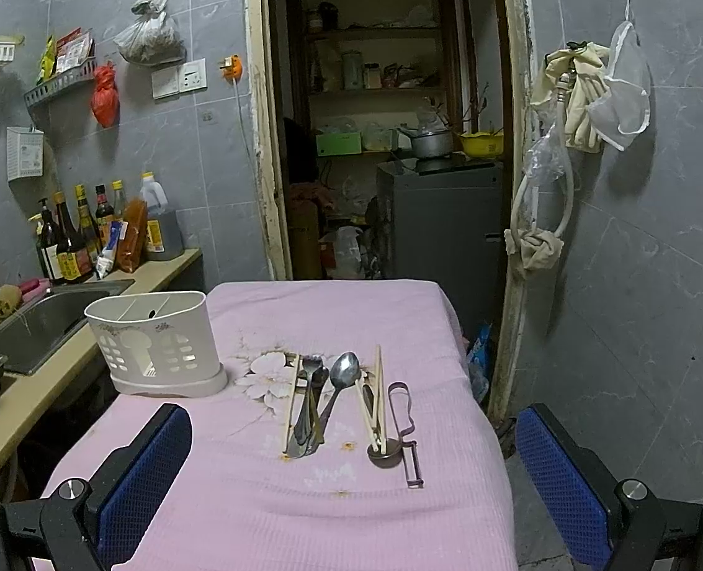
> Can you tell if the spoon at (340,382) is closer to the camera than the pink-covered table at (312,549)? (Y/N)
N
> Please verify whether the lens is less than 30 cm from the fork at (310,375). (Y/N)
N
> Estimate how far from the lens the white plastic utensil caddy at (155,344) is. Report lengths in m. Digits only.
0.424
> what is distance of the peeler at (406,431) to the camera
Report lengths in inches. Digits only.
15.1
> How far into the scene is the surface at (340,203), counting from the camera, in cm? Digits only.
217.3
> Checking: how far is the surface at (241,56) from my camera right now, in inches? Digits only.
33.2
